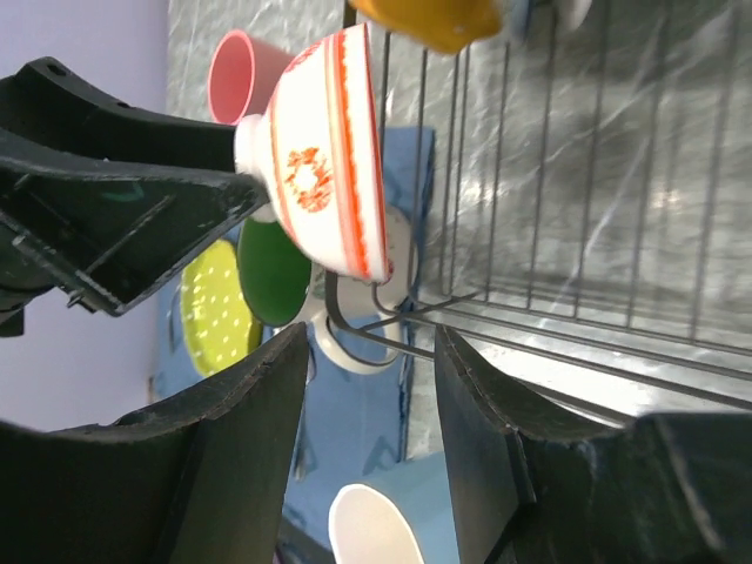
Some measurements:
**Question:** If a robot asked for the leftmost of the blue mug at pixel (382, 534) and the pink cup at pixel (230, 71) picked the blue mug at pixel (382, 534), did it make a mistake? Format: JSON
**Answer:** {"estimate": "yes"}

**Question:** Viewing this image upside down (turned, not mirrored), which side of the blue mug at pixel (382, 534) is the pink cup at pixel (230, 71) on, left or right? Format: JSON
**Answer:** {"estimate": "right"}

**Question:** Suppose the photo is turned upside down. Does the pink cup at pixel (230, 71) end up nearer the top than the blue mug at pixel (382, 534)? Format: JSON
**Answer:** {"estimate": "no"}

